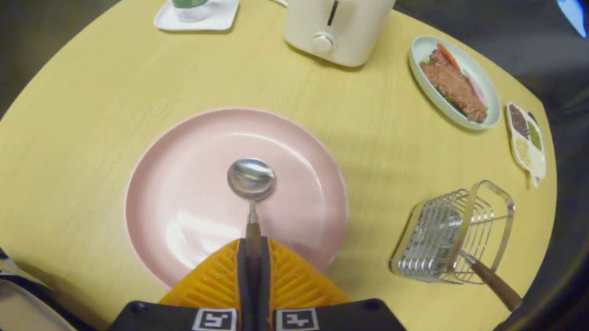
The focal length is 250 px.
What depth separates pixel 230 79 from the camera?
30.7 cm

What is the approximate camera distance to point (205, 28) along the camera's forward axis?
1.075 ft

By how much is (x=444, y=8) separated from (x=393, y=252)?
2.152 feet

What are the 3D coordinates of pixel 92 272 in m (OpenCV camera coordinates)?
(-0.219, 0.151, 0.190)

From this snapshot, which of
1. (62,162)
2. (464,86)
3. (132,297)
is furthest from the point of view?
(464,86)

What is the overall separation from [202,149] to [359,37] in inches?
9.88

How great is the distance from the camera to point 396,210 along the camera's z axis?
276mm

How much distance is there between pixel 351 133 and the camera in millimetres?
304

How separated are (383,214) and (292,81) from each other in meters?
0.23

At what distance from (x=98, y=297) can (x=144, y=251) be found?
113 mm

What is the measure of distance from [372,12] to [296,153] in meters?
0.21

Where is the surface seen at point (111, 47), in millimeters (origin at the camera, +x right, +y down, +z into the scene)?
(-312, -232, 303)

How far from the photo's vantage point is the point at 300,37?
30.7cm

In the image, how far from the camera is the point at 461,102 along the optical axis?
1.000 ft

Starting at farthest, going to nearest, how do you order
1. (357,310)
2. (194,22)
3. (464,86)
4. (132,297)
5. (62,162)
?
(194,22) → (464,86) → (62,162) → (132,297) → (357,310)

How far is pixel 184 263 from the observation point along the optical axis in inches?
8.29

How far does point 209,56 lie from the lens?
0.32 meters

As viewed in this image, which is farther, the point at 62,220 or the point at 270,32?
the point at 270,32

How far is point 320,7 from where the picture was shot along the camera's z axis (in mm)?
246

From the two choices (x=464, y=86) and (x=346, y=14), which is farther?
(x=464, y=86)

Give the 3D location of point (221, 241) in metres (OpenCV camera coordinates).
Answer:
(-0.069, 0.088, 0.229)

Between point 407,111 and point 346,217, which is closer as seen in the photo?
point 346,217

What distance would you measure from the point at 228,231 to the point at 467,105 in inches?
14.69
